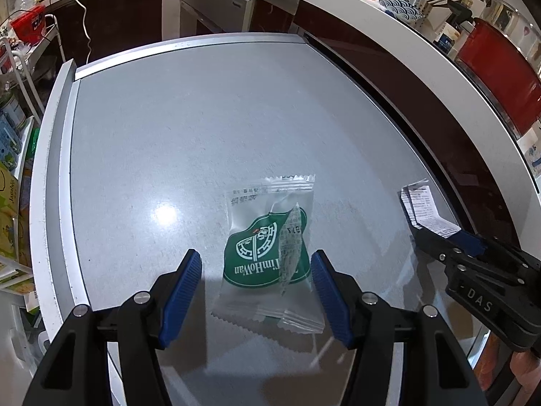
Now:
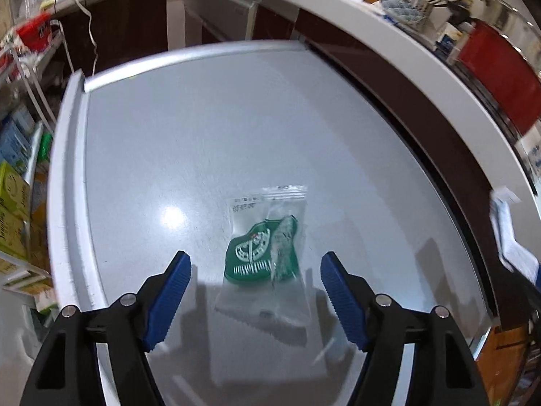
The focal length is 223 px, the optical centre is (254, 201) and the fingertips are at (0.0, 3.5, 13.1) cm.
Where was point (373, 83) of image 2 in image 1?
[375, 77]
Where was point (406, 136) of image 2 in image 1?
[408, 131]
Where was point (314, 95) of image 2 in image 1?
[314, 87]
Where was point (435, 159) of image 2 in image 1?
[437, 154]
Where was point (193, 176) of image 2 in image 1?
[187, 166]
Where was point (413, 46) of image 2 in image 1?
[418, 41]
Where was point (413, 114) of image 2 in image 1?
[416, 109]
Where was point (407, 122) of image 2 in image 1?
[409, 117]
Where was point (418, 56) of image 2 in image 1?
[423, 50]
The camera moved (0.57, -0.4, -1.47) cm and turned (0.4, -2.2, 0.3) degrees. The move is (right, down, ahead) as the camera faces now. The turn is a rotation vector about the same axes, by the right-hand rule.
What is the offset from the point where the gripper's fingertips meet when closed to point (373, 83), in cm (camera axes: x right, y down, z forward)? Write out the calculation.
In image 1: (375, 77)
Lens distortion: too large to triangulate
Estimated depth ≈ 23.4 cm
Right of the camera ≈ 15.8 cm
Down from the camera ≈ -15.7 cm
From the fingertips = (right, down, depth) - fingertips = (15.8, -15.7, 23.4) - (0.0, 3.5, 13.1) = (15.8, -19.2, 10.3) cm
Would the fingertips close on that exact spot? no
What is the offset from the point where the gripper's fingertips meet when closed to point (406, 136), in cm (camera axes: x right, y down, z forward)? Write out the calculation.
In image 1: (408, 131)
Lens distortion: too large to triangulate
Estimated depth ≈ 22.9 cm
Right of the camera ≈ 19.6 cm
Down from the camera ≈ -8.5 cm
From the fingertips = (right, down, depth) - fingertips = (19.6, -8.5, 22.9) - (0.0, 3.5, 13.1) = (19.6, -12.0, 9.8) cm
Would the fingertips close on that exact spot? no
